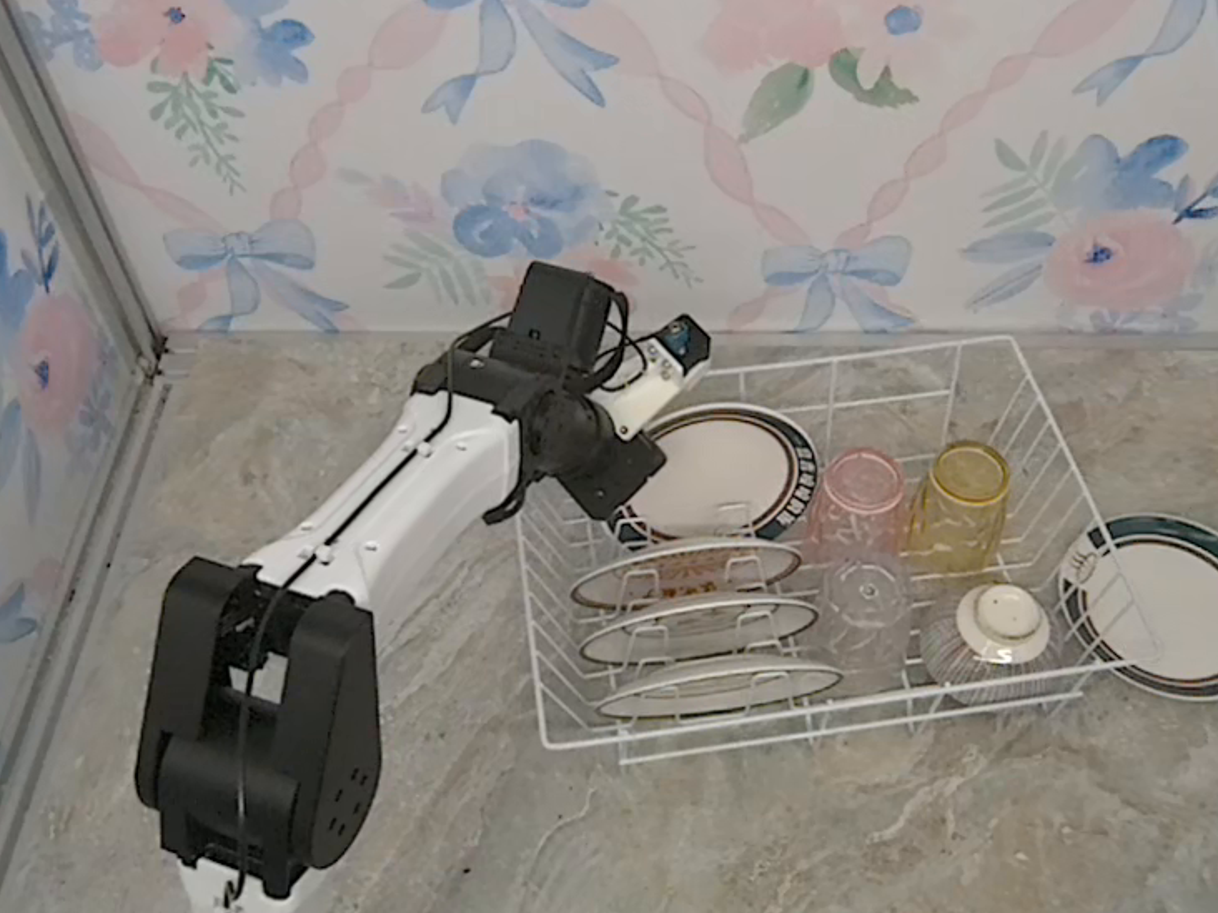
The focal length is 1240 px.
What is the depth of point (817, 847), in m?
0.912
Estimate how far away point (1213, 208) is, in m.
1.146
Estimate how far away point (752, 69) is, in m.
1.044
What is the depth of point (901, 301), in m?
1.241
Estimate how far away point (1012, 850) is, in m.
0.912
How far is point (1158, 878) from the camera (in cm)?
89.7
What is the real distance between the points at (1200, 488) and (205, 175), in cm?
94.1
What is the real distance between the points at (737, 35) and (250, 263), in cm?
51.7
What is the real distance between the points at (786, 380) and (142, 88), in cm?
62.1
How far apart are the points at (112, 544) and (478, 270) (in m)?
0.417
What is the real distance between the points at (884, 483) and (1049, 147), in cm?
36.2
